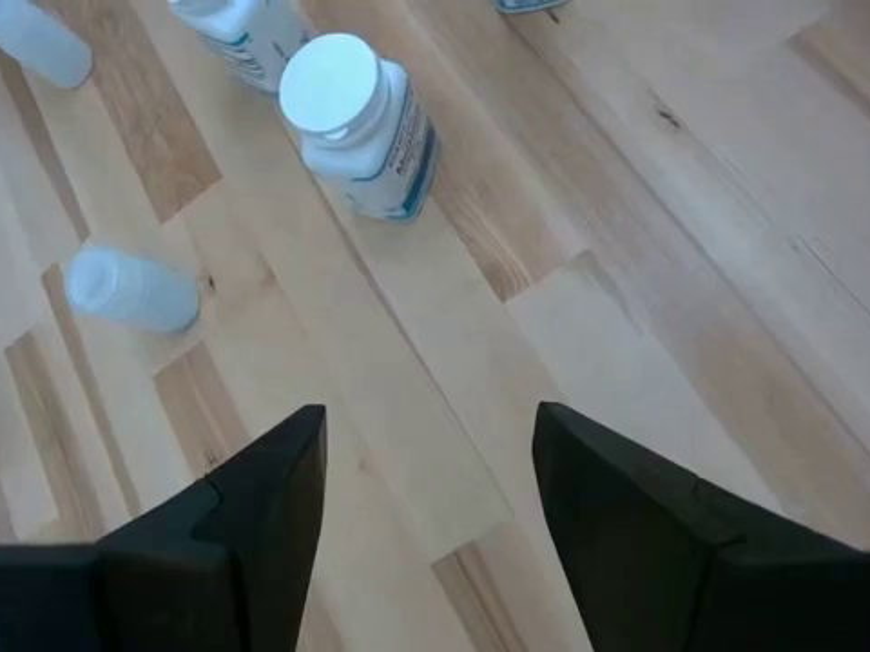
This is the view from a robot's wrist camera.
### Assuming x increases rightward, does the white bottle at (254, 33) have a smaller x-coordinate than the image's centre pixel?
Yes

### To move the white bottle at (254, 33) to the centre of the picture, should it be slid right or left?
Right

